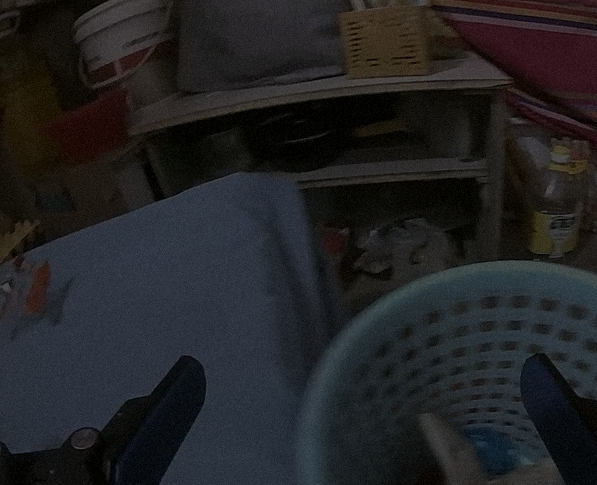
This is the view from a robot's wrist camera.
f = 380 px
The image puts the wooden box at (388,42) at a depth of 24 inches.
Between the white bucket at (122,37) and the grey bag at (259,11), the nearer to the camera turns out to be the grey bag.
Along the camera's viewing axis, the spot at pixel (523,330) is 10 inches out.
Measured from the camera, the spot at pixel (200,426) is 9 inches away.
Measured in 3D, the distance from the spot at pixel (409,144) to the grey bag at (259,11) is 17 inches.
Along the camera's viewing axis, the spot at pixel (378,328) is 9 inches out.
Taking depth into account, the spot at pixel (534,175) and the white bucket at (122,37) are 45 inches apart.
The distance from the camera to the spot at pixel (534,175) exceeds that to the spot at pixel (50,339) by 21 inches.
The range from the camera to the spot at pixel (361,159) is 32 inches.
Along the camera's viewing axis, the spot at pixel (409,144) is 32 inches out.
